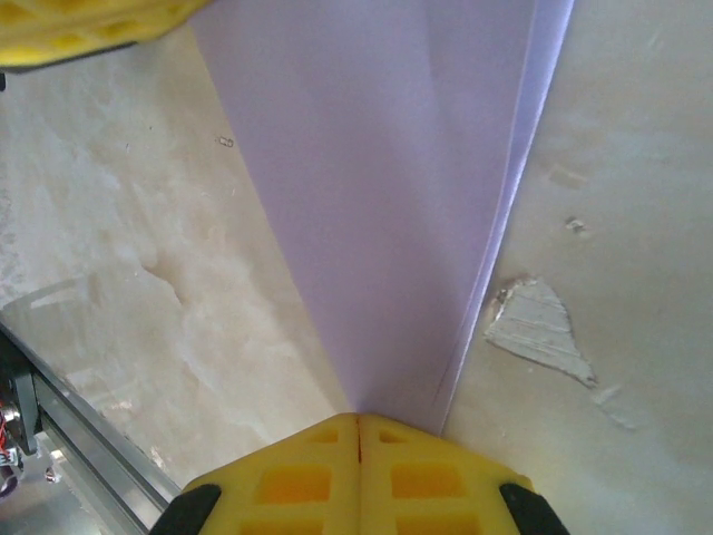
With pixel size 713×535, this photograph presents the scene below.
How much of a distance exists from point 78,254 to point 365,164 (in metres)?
0.156

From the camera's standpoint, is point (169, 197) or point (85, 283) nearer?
point (169, 197)

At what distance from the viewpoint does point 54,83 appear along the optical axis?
0.529 ft

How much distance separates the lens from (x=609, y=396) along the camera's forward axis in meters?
0.061

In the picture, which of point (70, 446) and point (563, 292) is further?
point (70, 446)

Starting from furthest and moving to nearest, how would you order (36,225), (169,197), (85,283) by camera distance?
1. (36,225)
2. (85,283)
3. (169,197)

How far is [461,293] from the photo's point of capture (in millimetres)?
73

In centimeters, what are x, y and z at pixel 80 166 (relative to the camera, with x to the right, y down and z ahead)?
(-10.3, -3.9, 16.1)

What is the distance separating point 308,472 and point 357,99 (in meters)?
0.064

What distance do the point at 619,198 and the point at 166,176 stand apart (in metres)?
0.113

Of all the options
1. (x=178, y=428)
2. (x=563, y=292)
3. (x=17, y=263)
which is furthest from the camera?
(x=17, y=263)

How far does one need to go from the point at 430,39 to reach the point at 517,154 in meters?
0.023

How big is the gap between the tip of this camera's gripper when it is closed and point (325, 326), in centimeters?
2.5

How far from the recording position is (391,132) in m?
0.075

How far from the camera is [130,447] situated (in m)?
0.189

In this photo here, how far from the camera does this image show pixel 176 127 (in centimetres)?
11.6

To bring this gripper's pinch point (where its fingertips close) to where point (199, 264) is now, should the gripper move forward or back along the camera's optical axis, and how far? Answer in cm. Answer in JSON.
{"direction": "forward", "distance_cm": 2.9}

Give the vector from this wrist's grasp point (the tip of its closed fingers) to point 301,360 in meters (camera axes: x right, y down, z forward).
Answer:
(-0.014, -0.015, 0.009)

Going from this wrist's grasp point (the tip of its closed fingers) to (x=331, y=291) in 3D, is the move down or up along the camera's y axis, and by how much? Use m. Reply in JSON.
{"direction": "up", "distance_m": 0.031}

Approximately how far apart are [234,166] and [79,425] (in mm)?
206

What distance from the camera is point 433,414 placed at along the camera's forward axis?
82 millimetres

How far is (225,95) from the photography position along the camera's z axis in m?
0.101

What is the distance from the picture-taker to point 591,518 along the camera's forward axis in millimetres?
67

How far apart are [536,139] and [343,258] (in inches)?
1.65

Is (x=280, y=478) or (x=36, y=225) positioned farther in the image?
(x=36, y=225)

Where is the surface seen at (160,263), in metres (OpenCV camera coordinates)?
(-0.061, -0.003, 0.137)

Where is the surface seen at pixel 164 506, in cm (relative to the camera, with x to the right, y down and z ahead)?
(-7.9, 9.6, 17.8)
